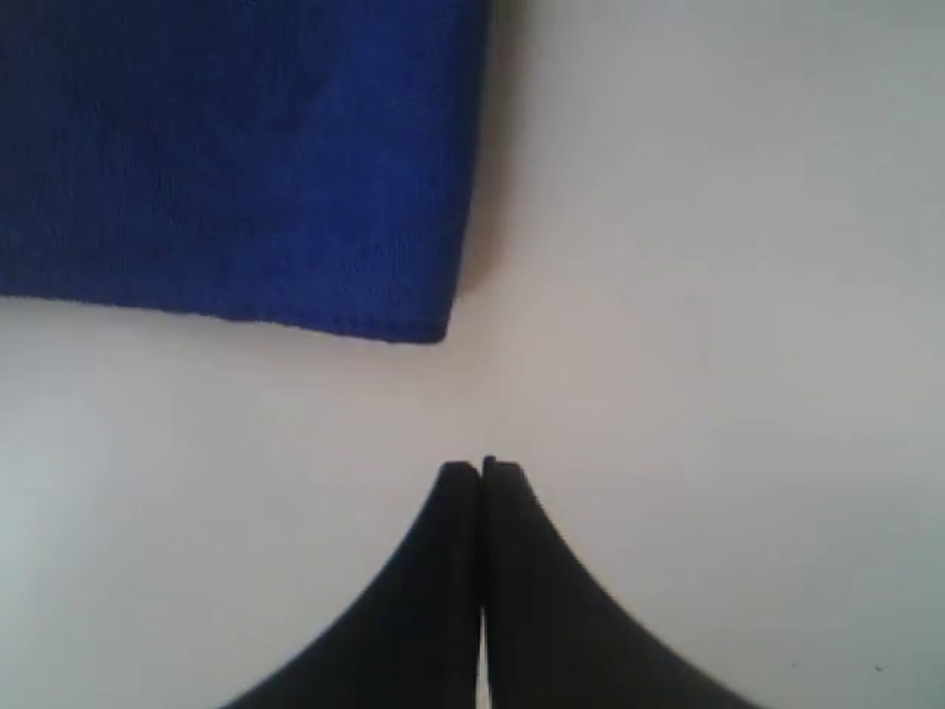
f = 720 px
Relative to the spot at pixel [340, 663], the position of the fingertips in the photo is higher.
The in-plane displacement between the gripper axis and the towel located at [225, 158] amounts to 0.063 meters to the left and 0.046 meters up.
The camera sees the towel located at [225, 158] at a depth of 0.183 meters.
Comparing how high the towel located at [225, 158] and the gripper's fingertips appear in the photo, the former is higher.
